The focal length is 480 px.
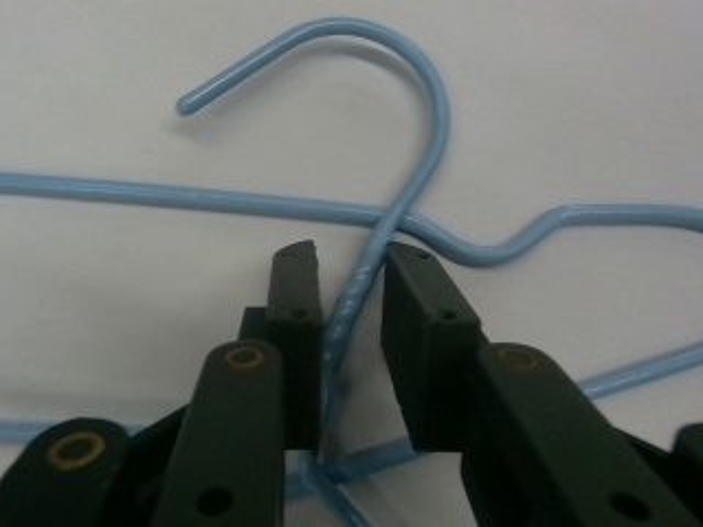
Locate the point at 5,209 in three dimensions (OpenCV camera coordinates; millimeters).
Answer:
(-86, -13, 110)

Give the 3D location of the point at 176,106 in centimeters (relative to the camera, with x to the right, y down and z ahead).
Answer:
(-4.4, -3.9, 11.6)

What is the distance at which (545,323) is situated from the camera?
0.117 m

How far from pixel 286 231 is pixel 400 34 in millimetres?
60

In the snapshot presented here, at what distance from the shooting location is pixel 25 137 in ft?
0.371

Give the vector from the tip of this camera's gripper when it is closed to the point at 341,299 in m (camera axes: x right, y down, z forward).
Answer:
(-0.001, 0.002, 0.000)

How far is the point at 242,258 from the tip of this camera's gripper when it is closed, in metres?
0.026

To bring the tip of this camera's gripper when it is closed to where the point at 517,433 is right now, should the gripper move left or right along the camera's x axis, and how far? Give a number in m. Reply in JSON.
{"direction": "right", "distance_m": 0.021}

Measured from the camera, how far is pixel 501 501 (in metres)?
0.065

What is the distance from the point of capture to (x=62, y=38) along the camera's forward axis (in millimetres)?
118

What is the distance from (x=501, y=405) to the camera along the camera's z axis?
0.205ft

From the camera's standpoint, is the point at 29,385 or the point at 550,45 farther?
the point at 550,45

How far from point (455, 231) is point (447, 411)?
0.174 feet

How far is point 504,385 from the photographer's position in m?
0.065

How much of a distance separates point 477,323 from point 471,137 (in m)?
0.064

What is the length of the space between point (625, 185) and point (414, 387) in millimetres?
82

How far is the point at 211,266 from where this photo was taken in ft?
0.369

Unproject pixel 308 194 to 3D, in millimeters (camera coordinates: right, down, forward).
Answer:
(-11, -17, 117)

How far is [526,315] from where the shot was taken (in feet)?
0.382

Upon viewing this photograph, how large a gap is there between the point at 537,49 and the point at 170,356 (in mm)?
120

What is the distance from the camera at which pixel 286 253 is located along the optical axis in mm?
107

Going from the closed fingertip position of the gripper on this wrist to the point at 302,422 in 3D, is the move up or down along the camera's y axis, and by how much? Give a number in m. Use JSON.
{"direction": "down", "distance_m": 0.019}

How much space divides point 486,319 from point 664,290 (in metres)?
0.043
